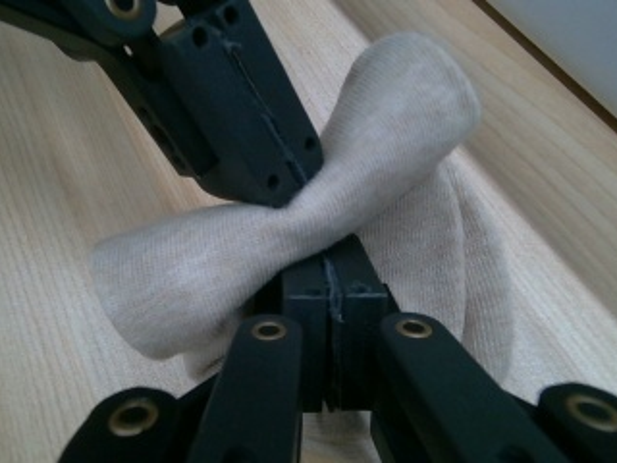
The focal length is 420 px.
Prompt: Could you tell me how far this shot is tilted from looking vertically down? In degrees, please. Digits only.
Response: 22

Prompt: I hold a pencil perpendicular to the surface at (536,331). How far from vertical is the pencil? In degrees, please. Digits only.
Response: 0

